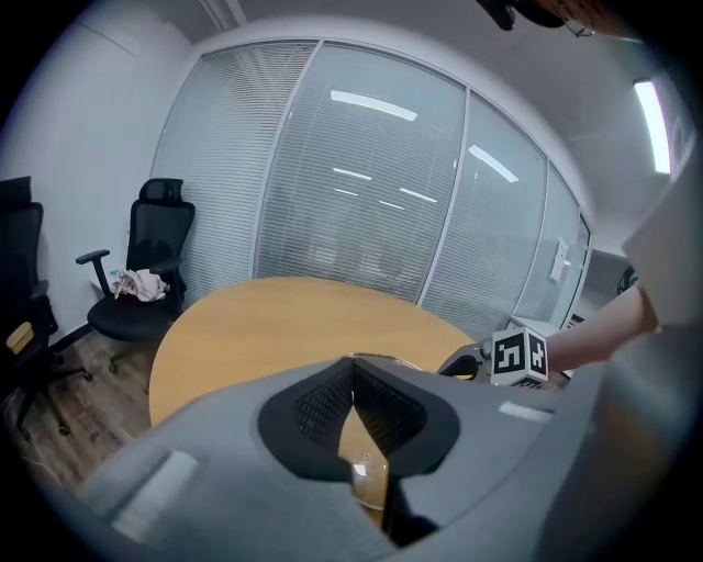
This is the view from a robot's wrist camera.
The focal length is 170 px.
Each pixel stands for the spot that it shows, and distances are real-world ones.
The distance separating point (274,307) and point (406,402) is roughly 50.2 cm.
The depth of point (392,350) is 42.6 cm.
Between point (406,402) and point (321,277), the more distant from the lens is point (321,277).
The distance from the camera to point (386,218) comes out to 93.4 cm.
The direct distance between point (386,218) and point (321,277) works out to 52.5 cm.
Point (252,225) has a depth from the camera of 89.0 cm.
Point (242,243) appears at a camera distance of 91.4 cm.
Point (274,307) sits 48.4 cm from the camera.
